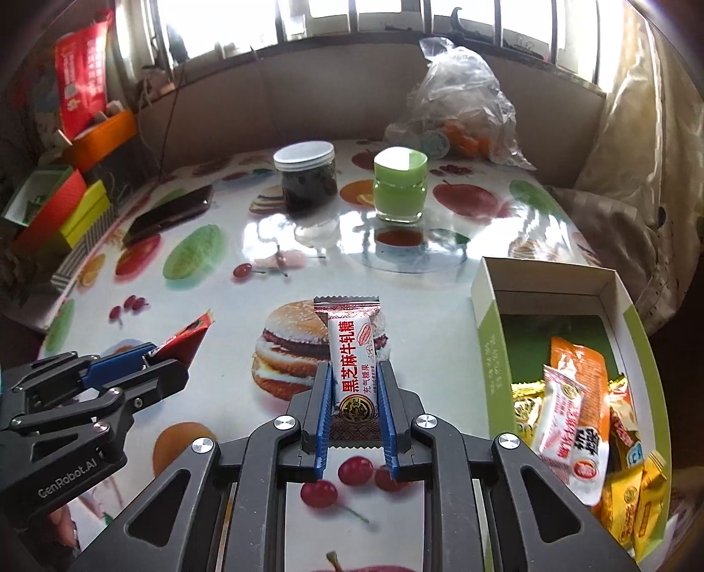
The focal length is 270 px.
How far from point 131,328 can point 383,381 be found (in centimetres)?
25.4

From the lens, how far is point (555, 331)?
16.5 cm

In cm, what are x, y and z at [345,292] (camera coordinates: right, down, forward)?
(-0.5, -0.5, 21.2)

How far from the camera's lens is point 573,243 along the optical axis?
9.02 inches

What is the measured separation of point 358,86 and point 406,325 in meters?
0.46

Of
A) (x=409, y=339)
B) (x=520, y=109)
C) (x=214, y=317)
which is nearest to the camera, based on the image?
(x=409, y=339)

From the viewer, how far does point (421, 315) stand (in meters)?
0.19

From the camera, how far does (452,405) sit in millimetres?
148

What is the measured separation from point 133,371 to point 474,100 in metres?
0.47

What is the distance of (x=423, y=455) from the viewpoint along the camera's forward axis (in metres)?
0.07

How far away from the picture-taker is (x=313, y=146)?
277mm

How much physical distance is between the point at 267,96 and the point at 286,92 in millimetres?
40

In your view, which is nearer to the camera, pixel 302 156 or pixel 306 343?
pixel 306 343

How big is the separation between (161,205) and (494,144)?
1.720 ft

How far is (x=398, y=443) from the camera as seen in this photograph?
0.07m

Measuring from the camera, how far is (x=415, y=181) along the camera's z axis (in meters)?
0.23

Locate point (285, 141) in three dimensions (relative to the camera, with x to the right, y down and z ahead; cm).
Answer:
(-13.4, -32.4, 47.5)

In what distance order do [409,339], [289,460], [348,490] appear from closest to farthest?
[289,460] < [348,490] < [409,339]

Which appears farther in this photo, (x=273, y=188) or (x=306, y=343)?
(x=273, y=188)

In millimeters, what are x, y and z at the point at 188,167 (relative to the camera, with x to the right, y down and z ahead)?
(-363, -293, 473)

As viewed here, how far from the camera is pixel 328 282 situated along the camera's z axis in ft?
0.72

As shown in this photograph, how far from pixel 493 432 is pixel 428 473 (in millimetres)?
89

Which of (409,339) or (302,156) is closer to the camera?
(409,339)
